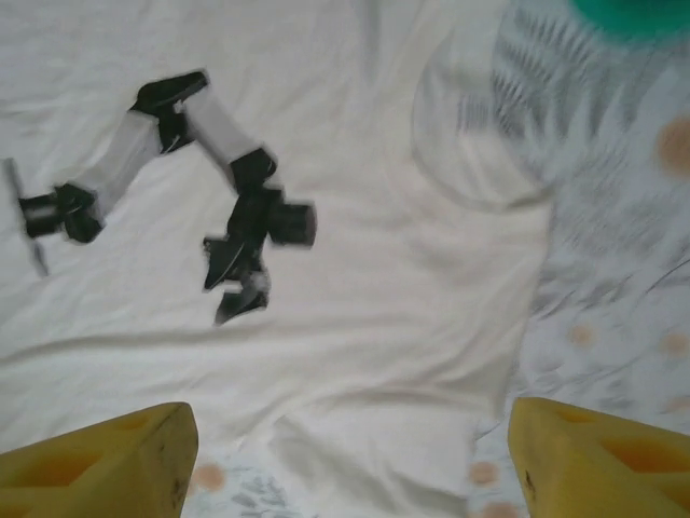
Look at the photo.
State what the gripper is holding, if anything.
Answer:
Nothing; it appears empty.
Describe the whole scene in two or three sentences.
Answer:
A white garment that looks like a T-shirt is spread out on a pale patterned cloth with orange spots. A jointed, robot-arm-like design in black and grey appears on it, and its neckline is toward the upper right. Two yellow gripper fingers are visible at the bottom corners, and part of a green object shows at the top right.
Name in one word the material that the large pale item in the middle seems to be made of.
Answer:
Fabric
Given the point at column 488, row 274 and the point at column 66, row 474, return the one farther from the camera.
Answer:
The point at column 488, row 274.
Could you estimate how far the collar @ column 474, row 204 is from the camera? Use cm.
Answer:
About 30.1 centimetres.
Which object, the point at column 590, row 243 or the point at column 656, row 450, has more distance to the camera?
Answer:
The point at column 590, row 243.
Please report the distance between the lens and the point at column 238, row 168. Use cm.
Answer:
About 34.0 centimetres.
